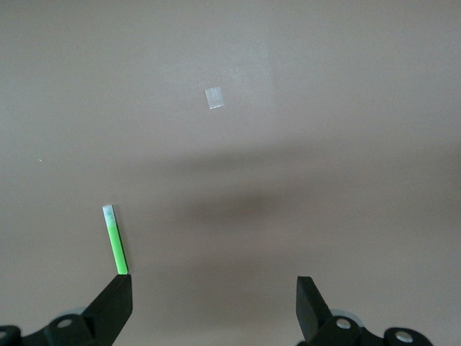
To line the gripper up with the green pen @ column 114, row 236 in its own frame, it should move 19.5 centimeters to the left and 6.9 centimeters down.
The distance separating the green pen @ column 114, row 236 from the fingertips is 37.3 centimeters.
